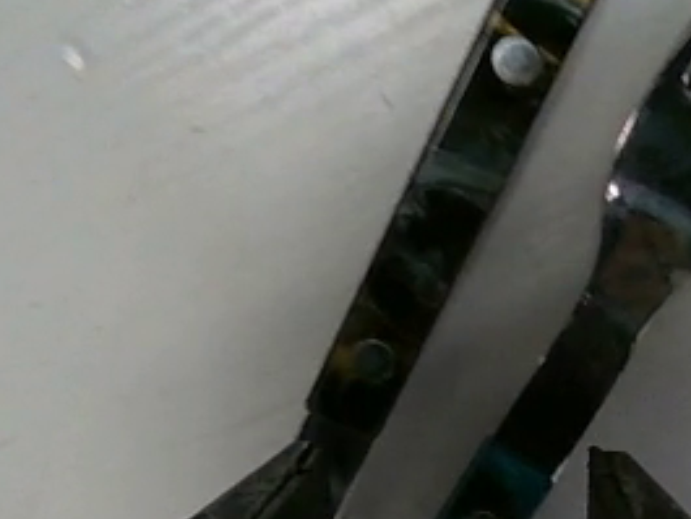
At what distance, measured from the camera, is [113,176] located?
6.22 inches

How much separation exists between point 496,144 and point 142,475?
0.081 metres

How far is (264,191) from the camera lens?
0.505 ft

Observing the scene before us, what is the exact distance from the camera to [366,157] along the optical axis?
5.89 inches

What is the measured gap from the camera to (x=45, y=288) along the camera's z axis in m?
0.165

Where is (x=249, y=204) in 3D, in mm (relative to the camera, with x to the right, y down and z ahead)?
(-14, -8, 155)

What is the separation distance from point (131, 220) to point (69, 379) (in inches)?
1.13

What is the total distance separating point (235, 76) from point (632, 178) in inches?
2.26

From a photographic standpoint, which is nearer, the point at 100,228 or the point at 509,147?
the point at 509,147

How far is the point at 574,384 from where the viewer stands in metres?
0.148

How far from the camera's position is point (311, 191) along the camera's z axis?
0.152 meters

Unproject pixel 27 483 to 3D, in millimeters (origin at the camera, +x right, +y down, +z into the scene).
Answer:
(-52, 37, 175)

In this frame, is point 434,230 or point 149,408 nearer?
point 434,230

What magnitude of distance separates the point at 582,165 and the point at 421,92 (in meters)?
0.025

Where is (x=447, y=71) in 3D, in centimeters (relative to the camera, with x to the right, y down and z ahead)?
(1.4, -2.6, 14.4)

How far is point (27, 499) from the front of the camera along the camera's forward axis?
0.175 m

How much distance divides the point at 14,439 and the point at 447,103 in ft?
0.293

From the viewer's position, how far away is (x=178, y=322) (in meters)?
0.162

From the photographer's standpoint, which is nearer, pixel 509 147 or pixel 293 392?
pixel 509 147

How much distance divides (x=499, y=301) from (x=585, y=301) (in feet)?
0.042

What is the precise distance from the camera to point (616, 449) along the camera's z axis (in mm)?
143
